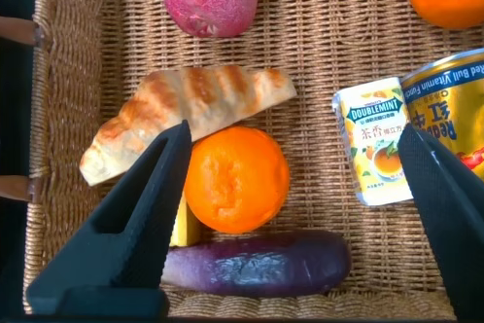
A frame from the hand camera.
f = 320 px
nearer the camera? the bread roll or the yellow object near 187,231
The bread roll
